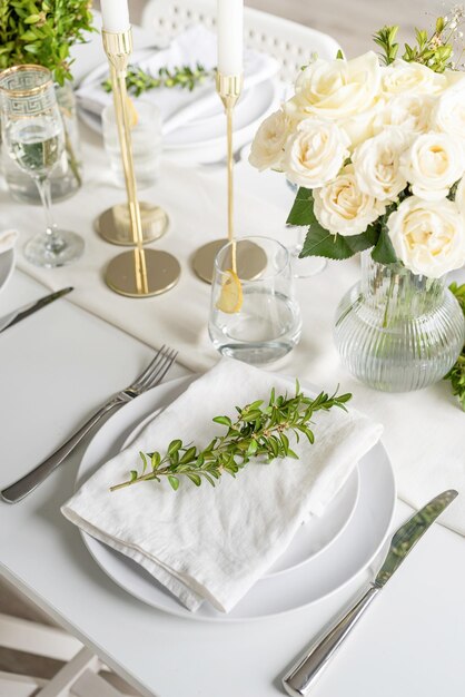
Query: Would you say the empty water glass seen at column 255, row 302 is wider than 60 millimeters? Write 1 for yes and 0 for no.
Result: 1
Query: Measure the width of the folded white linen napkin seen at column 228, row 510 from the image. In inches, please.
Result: 6.1
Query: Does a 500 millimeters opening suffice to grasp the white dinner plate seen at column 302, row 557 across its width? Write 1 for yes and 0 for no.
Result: 1
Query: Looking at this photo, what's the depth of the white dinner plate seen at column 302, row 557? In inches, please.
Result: 39.1
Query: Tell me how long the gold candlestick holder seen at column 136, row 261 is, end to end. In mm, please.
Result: 272
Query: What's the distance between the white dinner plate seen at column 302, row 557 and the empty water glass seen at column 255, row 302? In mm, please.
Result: 280
